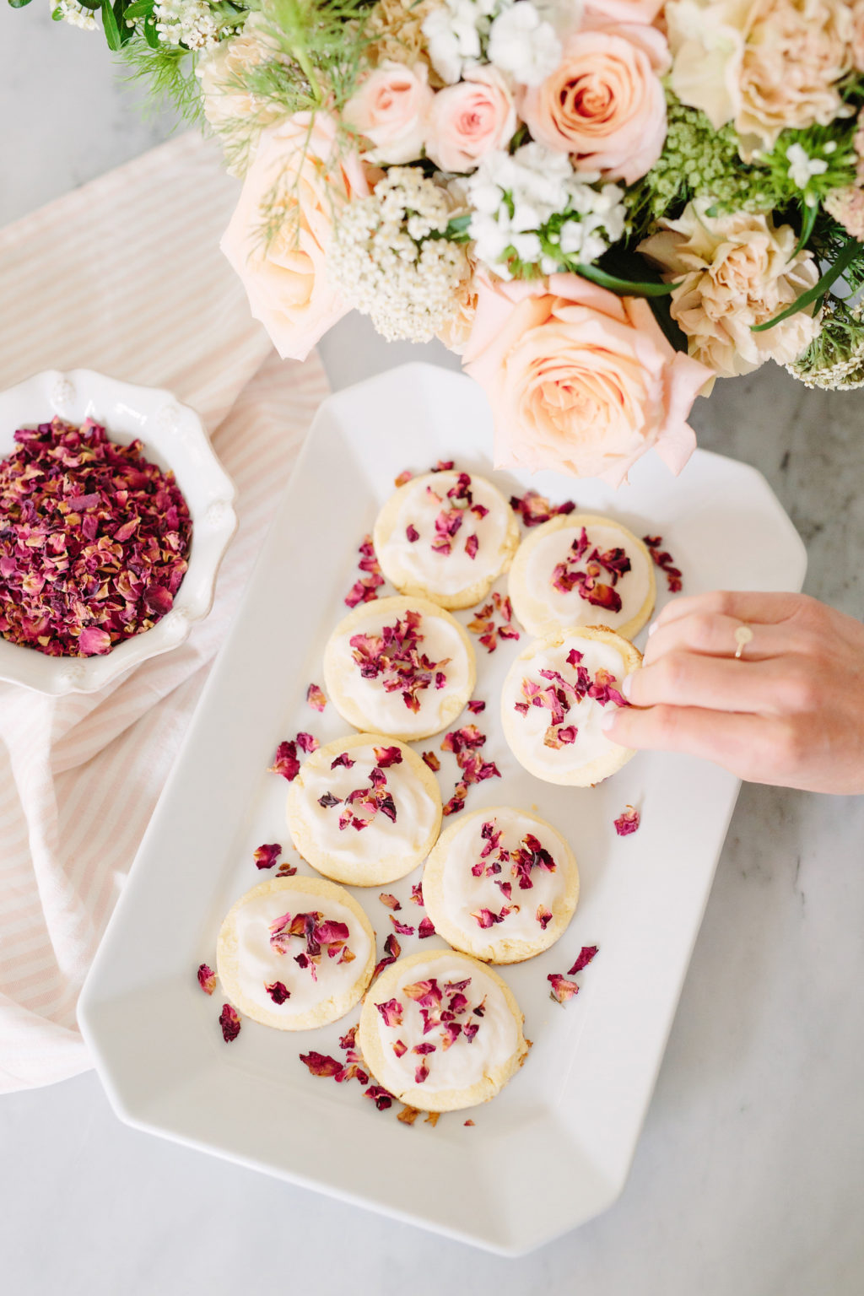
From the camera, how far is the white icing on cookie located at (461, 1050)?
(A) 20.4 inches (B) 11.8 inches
(A) 20.4 inches

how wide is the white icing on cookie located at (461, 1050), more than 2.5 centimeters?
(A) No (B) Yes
(B) Yes

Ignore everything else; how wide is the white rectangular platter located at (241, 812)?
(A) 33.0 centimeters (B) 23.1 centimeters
(B) 23.1 centimeters

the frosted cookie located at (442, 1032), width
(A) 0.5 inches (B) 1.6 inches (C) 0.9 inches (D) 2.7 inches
(D) 2.7 inches

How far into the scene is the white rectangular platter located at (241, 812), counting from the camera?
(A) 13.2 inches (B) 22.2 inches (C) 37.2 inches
(B) 22.2 inches

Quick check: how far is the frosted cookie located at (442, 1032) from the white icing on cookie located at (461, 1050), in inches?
0.4 inches

